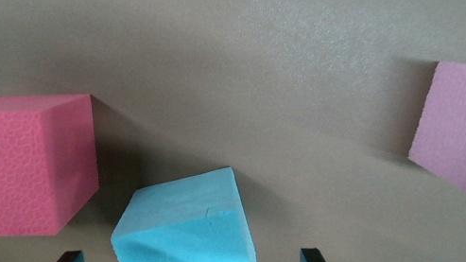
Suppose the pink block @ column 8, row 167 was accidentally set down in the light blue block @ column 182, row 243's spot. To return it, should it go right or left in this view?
left
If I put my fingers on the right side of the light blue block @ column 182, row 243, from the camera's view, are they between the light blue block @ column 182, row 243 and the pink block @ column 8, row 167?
no
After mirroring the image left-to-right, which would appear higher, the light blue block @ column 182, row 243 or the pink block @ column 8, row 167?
the pink block
